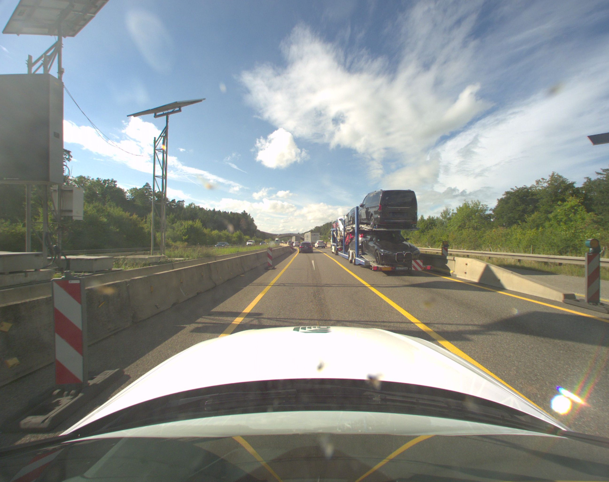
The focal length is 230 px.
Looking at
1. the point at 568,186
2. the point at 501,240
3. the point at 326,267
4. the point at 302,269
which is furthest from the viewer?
the point at 568,186

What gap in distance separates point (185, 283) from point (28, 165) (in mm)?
3839

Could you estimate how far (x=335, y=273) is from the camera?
10.6 meters

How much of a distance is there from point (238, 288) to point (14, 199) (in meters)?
69.5

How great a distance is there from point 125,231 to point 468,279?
39689 mm

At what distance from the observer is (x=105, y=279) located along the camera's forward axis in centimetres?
537

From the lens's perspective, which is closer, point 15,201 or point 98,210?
point 98,210

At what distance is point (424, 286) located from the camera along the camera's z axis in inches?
295

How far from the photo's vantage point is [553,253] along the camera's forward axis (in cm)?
1854

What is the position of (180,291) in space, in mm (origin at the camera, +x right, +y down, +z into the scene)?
(-3360, 1343, 5954)

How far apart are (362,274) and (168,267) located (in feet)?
25.2

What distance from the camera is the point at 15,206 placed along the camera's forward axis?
4796 cm

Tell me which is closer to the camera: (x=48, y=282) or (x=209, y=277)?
(x=48, y=282)

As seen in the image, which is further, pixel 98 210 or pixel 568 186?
pixel 568 186

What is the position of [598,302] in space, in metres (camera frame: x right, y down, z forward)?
(6.34, 1.35, 4.98)

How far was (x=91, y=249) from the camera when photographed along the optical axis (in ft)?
87.1

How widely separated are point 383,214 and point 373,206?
96cm

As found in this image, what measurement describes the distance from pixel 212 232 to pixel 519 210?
92.5 metres

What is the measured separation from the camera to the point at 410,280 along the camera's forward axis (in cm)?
846

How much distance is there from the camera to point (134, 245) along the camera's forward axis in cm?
3315

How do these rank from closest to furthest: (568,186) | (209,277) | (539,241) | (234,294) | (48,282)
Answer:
1. (48,282)
2. (234,294)
3. (209,277)
4. (539,241)
5. (568,186)

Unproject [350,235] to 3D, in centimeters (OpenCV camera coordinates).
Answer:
(325, -35, 1768)

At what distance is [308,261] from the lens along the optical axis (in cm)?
1710
